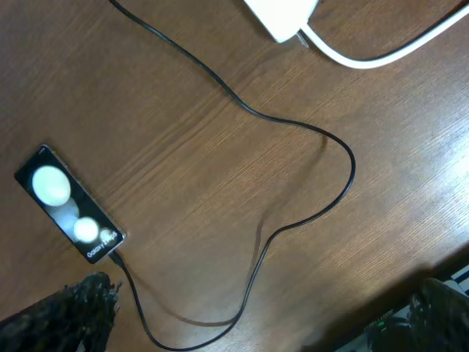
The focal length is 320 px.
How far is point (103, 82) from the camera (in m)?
0.397
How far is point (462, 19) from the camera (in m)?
0.336
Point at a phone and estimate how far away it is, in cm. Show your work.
Location: (45, 177)
Endpoints: (29, 159), (111, 251)
Apparent size = √((111 − 29)² + (251 − 159)²) = 123 px
Physical size ≈ 16.5 cm
Distance from the camera = focal length × physical size ÷ apparent size = 320 × 16.5 ÷ 123 = 42.9 cm
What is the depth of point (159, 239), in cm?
42.8
